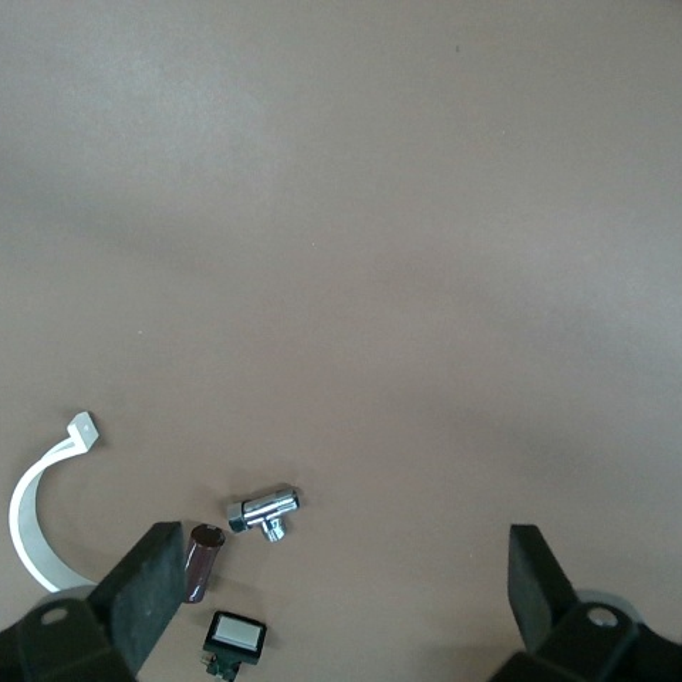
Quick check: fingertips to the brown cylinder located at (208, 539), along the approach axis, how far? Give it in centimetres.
29.0 cm
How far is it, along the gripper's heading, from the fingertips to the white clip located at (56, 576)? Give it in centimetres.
29.4 cm
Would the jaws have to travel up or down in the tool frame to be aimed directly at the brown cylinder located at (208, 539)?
Down
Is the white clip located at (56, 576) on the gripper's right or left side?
Left
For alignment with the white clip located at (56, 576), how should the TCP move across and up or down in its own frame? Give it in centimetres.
Left: 27.1 cm and down: 16.2 cm
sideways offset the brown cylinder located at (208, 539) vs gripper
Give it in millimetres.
Left: 137 mm
